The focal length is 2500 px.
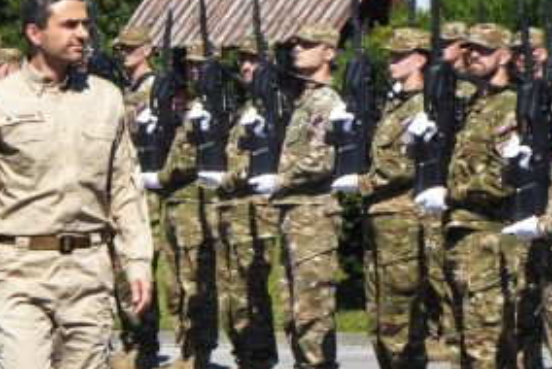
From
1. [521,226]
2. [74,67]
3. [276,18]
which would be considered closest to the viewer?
[74,67]

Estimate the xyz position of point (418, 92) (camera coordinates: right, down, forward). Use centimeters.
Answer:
(74, -48, 1300)

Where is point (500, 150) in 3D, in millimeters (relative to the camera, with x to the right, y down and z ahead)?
(1064, -161, 11859)

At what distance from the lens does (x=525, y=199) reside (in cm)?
1179

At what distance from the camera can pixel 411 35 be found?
12829mm

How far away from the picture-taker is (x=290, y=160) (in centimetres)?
1375

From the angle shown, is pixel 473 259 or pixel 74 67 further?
pixel 473 259

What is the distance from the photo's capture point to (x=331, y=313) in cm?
1389

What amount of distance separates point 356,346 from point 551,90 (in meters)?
7.84

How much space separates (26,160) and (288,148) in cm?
505

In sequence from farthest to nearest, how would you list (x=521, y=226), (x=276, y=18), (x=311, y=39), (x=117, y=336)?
(x=276, y=18), (x=117, y=336), (x=311, y=39), (x=521, y=226)

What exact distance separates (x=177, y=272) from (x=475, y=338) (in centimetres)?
448

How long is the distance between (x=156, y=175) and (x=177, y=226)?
0.36 m

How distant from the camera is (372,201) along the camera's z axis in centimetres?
1325

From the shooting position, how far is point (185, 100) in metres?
16.4

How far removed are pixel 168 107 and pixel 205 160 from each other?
96cm

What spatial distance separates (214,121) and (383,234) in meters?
2.58

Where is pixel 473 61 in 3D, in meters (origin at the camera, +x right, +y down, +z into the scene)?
(0.94, -0.59, 11.97)

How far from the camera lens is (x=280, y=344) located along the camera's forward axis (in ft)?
64.4

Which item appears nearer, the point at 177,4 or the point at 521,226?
the point at 521,226

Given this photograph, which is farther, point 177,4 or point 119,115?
point 177,4

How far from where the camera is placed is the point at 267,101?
14776mm

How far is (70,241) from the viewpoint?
8832 mm
